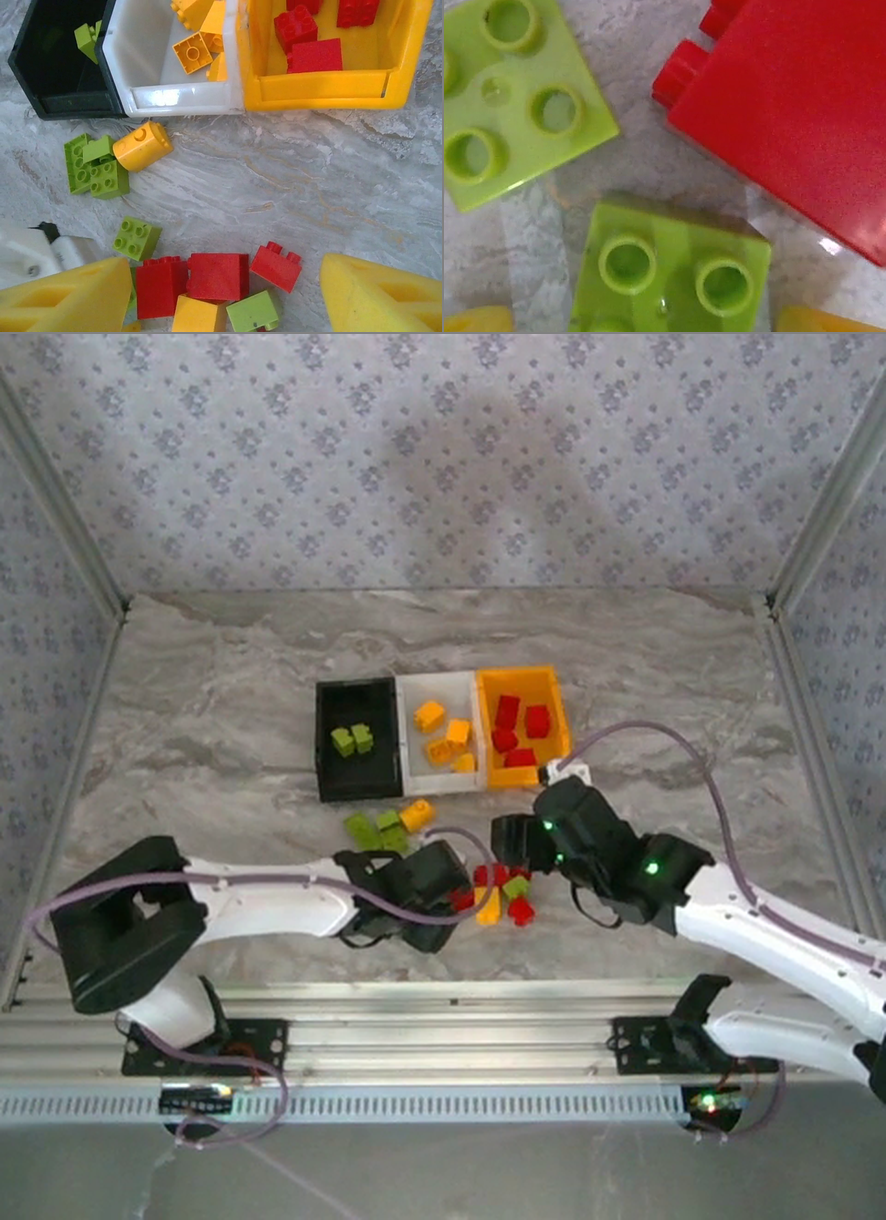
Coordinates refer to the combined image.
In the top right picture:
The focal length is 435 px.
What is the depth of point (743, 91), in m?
0.060
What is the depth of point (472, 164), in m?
0.075
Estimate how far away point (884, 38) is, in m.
0.059
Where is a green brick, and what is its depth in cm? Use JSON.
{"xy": [665, 317], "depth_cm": 7.4}
